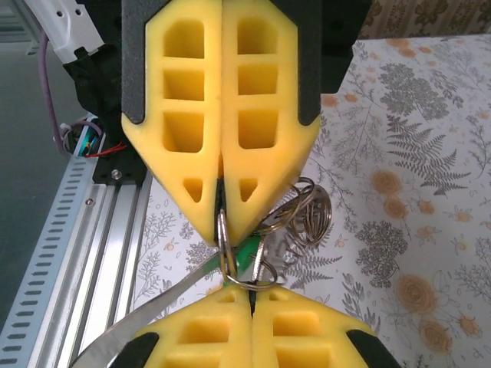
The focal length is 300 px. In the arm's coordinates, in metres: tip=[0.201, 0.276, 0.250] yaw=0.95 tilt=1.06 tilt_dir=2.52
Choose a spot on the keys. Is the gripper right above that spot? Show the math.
Keys: at (247, 253)
Going straight down, the gripper lands at: (250, 365)
Gap right in the image ≈ -0.001 m
Gap up in the image ≈ 0.012 m
Image right, in the arm's axes = (cos(yaw), sin(yaw)) = (cos(0.95), sin(0.95)) = (0.582, 0.813)
Image up, in the arm's axes = (-sin(yaw), cos(yaw)) = (-0.813, 0.582)
Move = gap right × image right + gap up × image up = -0.001 × (0.582, 0.813) + 0.012 × (-0.813, 0.582) = (-0.010, 0.006) m
Target = tip + move = (0.201, 0.276) + (-0.010, 0.006) = (0.191, 0.282) m
Length of the move = √((-0.010)² + 0.006²) = 0.012 m
Lined up (within 0.02 m)? 0.012 < 0.02, so yes
